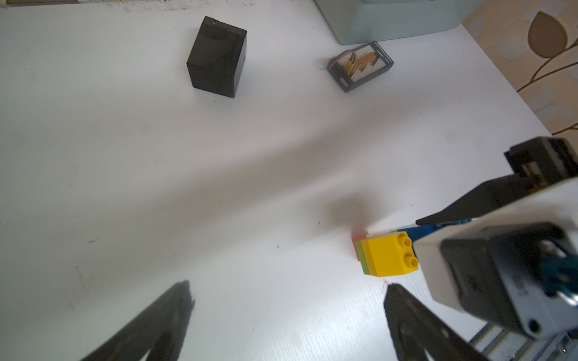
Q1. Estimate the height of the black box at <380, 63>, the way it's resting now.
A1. about 4.3 cm

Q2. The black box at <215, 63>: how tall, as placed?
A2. about 4.7 cm

